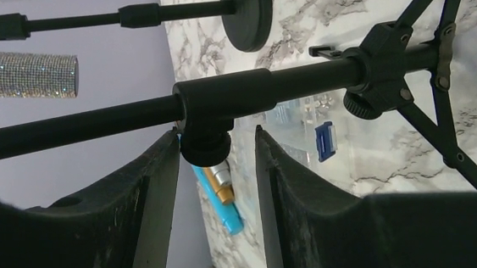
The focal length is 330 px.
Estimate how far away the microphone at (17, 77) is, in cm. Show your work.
Physical size ≈ 3.8 cm
Opposite edges: (17, 97), (18, 54)
Apparent size = sqrt((18 - 17)^2 + (97 - 54)^2) = 43 px
Depth = focal length * physical size / apparent size = 330 * 3.8 / 43 = 29.2 cm
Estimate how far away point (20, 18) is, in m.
0.300
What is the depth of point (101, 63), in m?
0.798
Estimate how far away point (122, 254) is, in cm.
6.8
